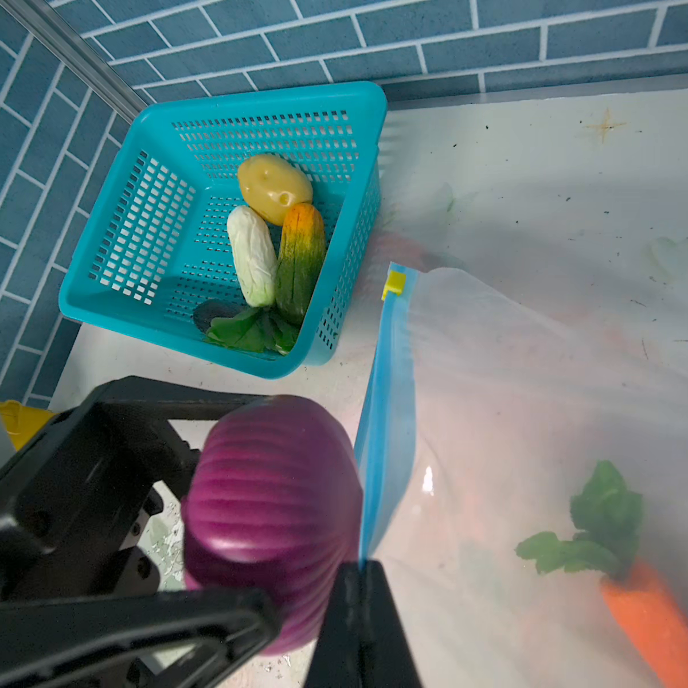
[request] What is the 3D position of the yellow potato relative to the camera, given as x, y, z in metres with axes x right, y down, z forward?
[reply] (-0.086, -0.177, 0.418)
[request] Give three numbers, x, y, z, in metres: the position of the carrot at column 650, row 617 relative to the camera, with axes x right, y down, z forward.
[reply] (0.191, 0.156, 0.251)
